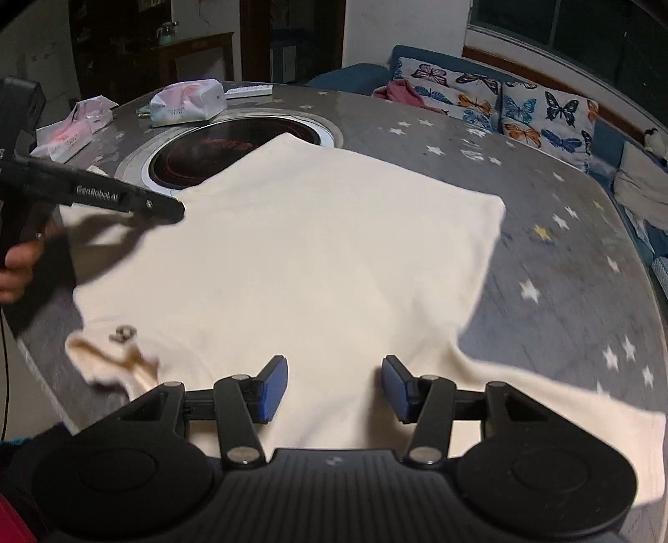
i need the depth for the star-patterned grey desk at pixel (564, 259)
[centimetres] roughly 25.8cm
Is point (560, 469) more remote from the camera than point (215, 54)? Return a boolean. false
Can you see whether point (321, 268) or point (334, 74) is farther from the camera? point (334, 74)
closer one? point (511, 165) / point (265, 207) point (265, 207)
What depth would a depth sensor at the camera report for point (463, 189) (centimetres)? roughly 30.1cm
